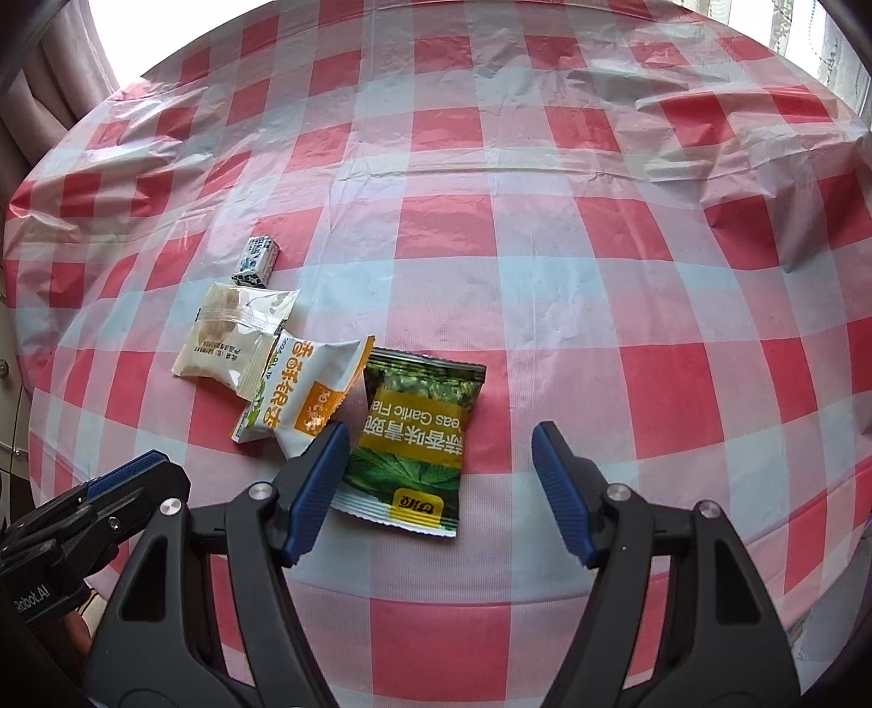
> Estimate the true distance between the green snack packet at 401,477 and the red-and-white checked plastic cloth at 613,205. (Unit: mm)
203 mm
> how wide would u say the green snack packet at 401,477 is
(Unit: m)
0.04 m
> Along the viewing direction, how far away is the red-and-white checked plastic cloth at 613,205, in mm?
189 mm
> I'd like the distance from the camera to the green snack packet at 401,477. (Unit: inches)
5 in
